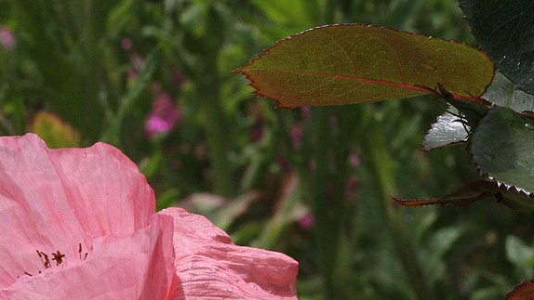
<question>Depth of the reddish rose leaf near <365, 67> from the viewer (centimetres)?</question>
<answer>24.6 centimetres</answer>
